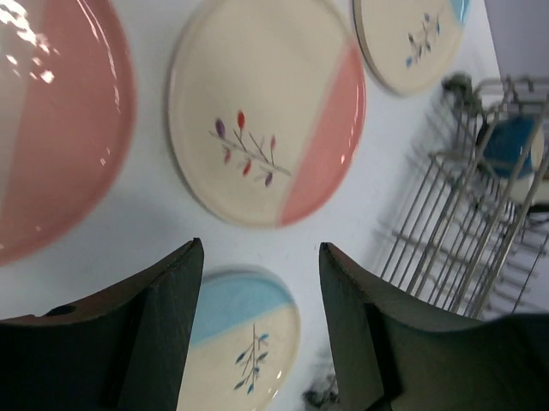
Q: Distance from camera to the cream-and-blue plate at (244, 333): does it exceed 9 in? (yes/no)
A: yes
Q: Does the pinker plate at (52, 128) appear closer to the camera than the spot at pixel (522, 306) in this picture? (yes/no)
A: yes
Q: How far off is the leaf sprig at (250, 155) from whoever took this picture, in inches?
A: The leaf sprig at (250, 155) sits about 11.2 in away.
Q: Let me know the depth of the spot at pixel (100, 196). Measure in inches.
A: Approximately 8.8 in.
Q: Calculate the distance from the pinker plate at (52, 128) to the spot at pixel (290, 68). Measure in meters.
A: They're about 0.186 m apart.
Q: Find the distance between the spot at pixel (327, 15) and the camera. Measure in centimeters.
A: I'd say 29.4 cm.
